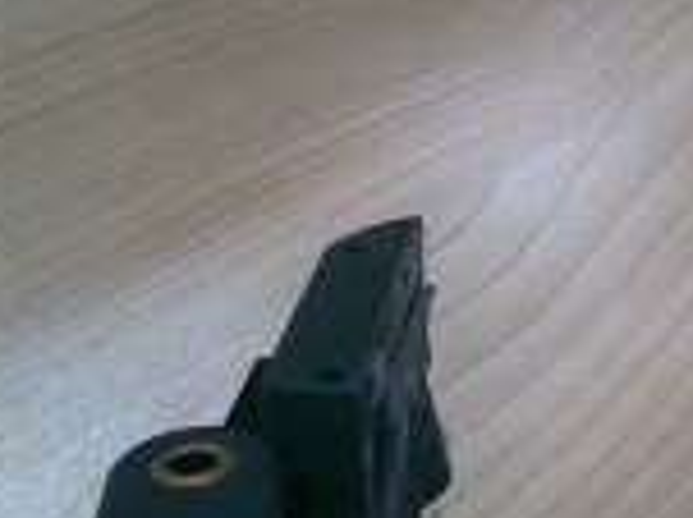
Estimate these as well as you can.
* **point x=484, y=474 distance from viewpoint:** 15cm
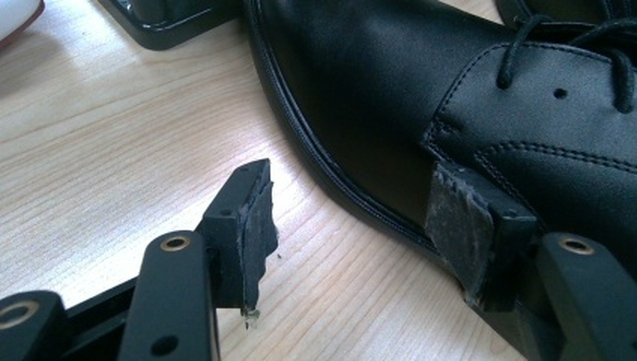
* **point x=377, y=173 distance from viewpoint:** 14cm
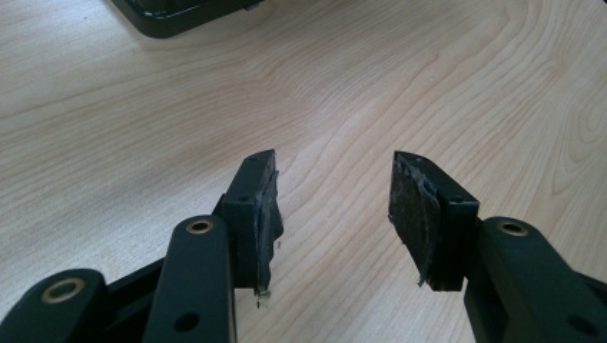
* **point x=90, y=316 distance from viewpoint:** 5cm
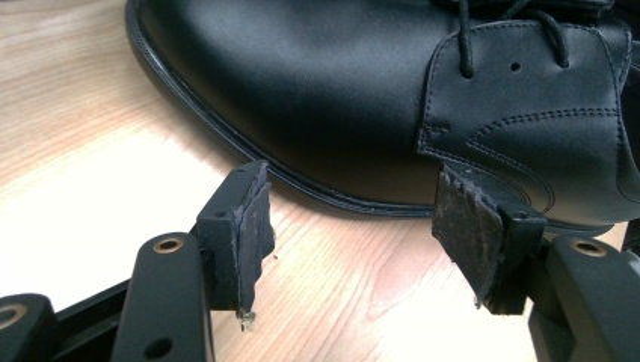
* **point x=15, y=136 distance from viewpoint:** 13cm
